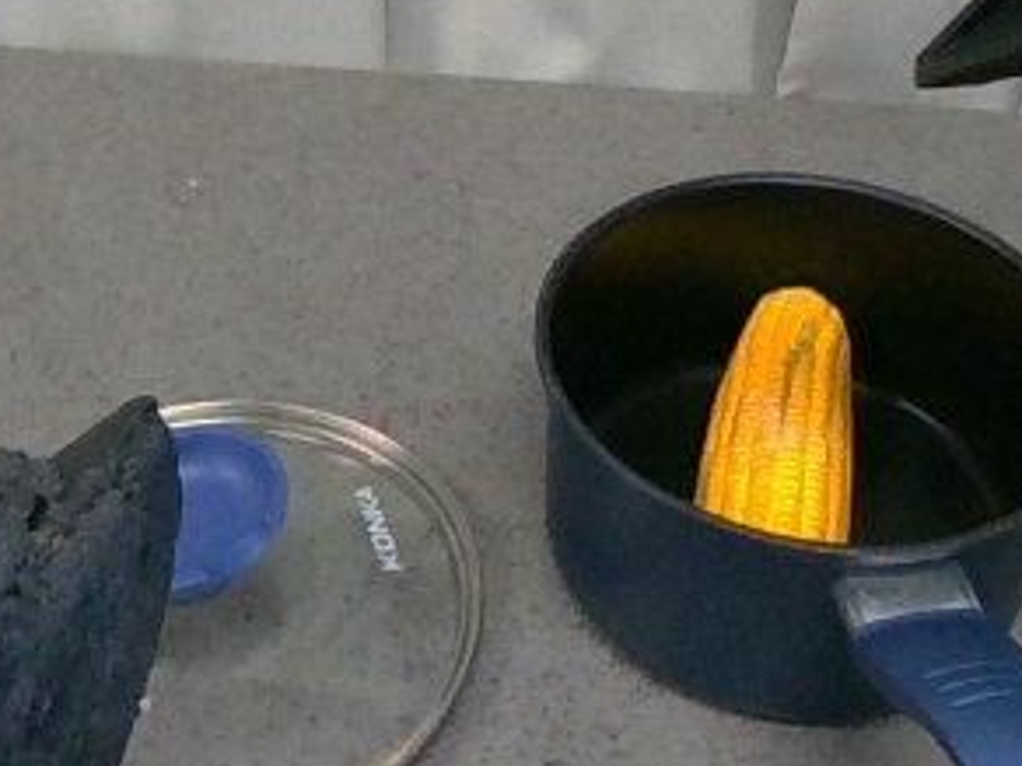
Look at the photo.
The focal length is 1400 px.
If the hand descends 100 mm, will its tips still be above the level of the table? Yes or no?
yes
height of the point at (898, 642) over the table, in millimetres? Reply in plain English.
Measured up from the table, the point at (898, 642) is at 83 mm.
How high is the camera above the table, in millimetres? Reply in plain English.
The camera is 351 mm above the table.
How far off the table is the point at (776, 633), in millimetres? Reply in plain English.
The point at (776, 633) is 46 mm above the table.
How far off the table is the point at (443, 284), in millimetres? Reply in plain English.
The point at (443, 284) is 0 mm above the table.
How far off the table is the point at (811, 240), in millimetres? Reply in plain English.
Relative to the table, the height of the point at (811, 240) is 67 mm.
